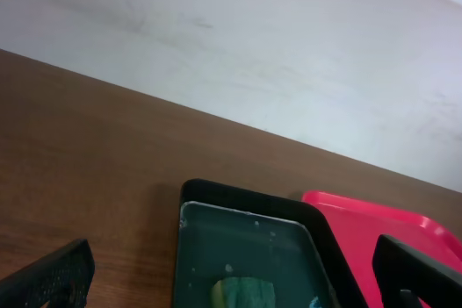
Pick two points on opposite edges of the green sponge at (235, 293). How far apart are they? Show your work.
True size ≈ 5.8 cm
Edge pixels: (211, 293), (274, 293)
Size in pixels = 274 − 211 = 63 px
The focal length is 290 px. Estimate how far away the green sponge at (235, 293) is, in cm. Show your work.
Depth = focal length × true size ÷ size in pixels = 290 × 5.8 ÷ 63 = 26.7 cm
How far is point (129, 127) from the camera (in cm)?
46.9
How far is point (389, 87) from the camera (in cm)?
60.7
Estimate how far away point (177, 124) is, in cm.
53.9
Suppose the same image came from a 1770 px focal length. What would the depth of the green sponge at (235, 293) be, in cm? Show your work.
Depth = focal length × true size ÷ size in pixels = 1770 × 5.8 ÷ 63 = 163.0 cm
